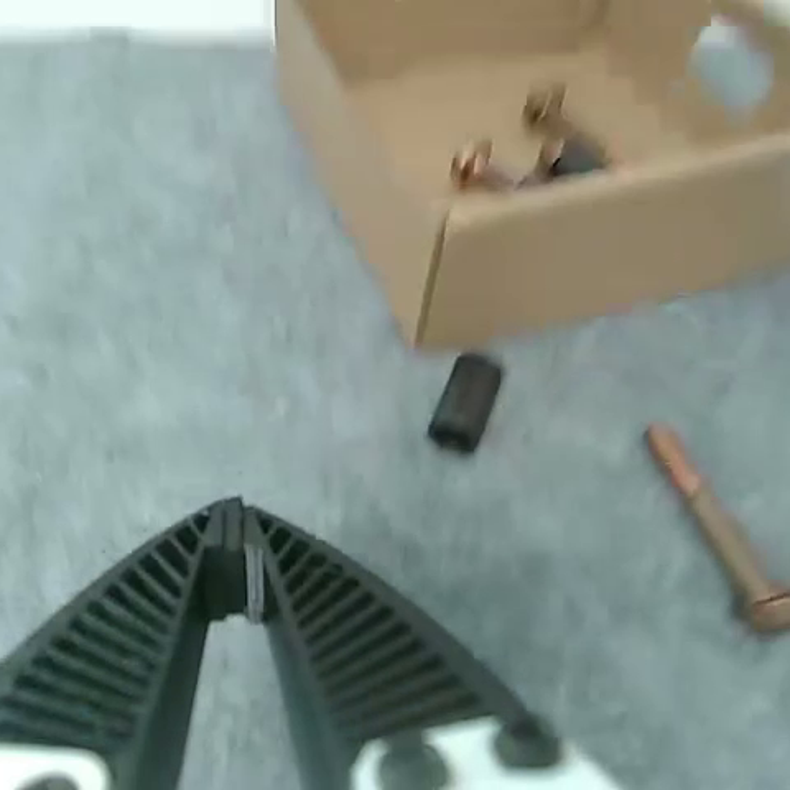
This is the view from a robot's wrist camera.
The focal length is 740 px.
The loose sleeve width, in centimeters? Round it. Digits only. 2
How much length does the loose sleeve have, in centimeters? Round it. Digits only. 4
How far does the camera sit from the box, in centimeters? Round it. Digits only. 26
